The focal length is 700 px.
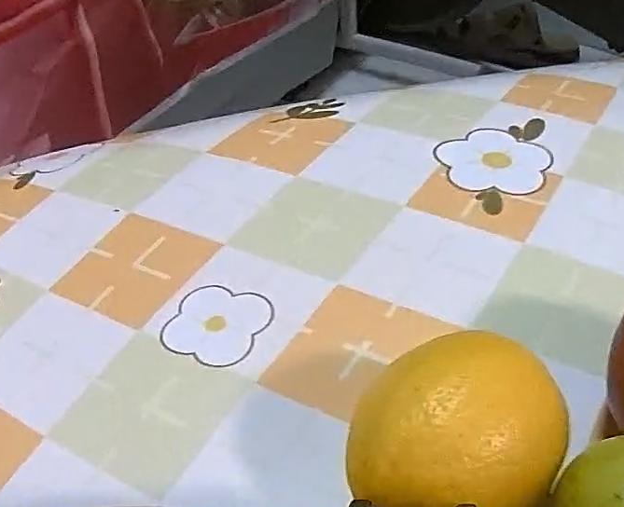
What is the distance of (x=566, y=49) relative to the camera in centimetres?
129.3

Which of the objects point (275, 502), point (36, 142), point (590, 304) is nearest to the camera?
point (275, 502)

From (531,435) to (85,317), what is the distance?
0.180m

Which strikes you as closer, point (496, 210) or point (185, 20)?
point (496, 210)

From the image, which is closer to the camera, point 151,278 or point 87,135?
point 151,278

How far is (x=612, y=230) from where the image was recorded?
0.278 m

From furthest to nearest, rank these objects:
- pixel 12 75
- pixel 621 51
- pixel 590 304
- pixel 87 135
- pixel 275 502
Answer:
1. pixel 621 51
2. pixel 87 135
3. pixel 12 75
4. pixel 590 304
5. pixel 275 502

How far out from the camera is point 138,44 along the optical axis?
2.817ft

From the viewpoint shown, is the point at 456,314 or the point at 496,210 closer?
the point at 456,314

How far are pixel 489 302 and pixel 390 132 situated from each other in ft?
0.401

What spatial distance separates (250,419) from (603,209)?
0.178m

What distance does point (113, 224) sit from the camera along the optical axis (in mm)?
308

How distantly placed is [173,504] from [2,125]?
0.643 m

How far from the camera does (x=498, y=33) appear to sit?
134.3cm

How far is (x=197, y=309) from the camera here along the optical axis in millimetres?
264

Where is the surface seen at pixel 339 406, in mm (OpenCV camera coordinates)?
(9, 50, 224)

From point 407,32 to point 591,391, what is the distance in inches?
47.44

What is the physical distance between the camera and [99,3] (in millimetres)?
776

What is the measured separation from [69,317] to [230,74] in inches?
32.71

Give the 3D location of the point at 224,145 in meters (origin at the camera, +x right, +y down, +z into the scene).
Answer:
(-0.044, -0.054, 0.347)

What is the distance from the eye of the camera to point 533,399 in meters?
0.166

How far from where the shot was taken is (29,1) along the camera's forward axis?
691 millimetres

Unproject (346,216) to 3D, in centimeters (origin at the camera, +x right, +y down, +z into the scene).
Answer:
(1.4, -1.6, 29.6)
